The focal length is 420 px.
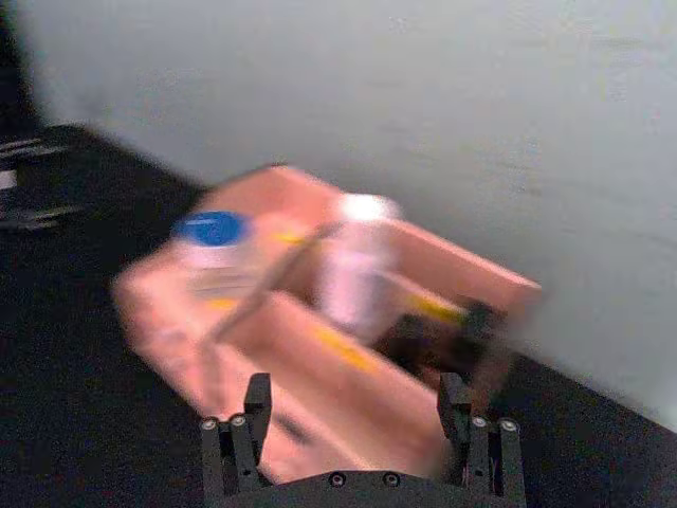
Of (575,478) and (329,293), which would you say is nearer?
(329,293)

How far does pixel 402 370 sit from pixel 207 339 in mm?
140

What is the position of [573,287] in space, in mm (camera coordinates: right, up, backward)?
(218, -30, -380)

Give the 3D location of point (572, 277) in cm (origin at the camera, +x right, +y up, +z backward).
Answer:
(21.5, -2.1, -37.7)

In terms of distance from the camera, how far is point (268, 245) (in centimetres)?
40.8

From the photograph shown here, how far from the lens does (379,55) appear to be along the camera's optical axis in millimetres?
392

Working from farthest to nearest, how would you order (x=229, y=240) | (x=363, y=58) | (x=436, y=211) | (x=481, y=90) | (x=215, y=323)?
1. (x=436, y=211)
2. (x=363, y=58)
3. (x=481, y=90)
4. (x=215, y=323)
5. (x=229, y=240)

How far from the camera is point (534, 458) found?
1.116 feet

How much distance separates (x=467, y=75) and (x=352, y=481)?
0.342 m

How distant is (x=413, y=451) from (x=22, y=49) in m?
1.027

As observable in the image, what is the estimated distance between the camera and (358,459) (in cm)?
23.8

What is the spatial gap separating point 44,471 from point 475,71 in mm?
457

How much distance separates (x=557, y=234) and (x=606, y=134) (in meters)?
0.092

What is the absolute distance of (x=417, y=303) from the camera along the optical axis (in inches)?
12.20

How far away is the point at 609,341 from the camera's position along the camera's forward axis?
0.382 metres

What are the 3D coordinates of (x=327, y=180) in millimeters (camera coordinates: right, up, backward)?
(-11, 89, -506)

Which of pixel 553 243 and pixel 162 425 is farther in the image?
pixel 553 243

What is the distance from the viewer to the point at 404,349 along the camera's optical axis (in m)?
0.281

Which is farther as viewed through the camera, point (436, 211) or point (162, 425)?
point (436, 211)

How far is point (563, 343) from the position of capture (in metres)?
0.412

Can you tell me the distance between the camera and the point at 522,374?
1.338 feet

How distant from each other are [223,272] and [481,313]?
197mm

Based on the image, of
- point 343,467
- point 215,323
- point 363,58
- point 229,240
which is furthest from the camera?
point 363,58
